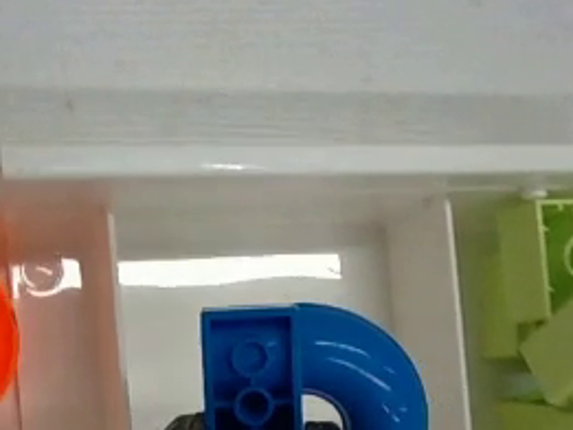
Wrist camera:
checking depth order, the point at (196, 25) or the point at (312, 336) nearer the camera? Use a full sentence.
Of the point at (196, 25) and the point at (312, 336), the camera is closer to the point at (312, 336).
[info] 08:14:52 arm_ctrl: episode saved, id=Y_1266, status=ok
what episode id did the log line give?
the episode id is Y_1266.
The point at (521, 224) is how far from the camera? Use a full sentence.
The depth at the point at (521, 224) is 9.0 inches.
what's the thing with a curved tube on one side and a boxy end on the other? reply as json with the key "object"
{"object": "blue toy brick"}
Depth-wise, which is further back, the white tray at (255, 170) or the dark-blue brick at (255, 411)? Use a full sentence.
Of the white tray at (255, 170) and the dark-blue brick at (255, 411), the one sitting further away is the white tray.
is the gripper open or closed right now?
closed on something
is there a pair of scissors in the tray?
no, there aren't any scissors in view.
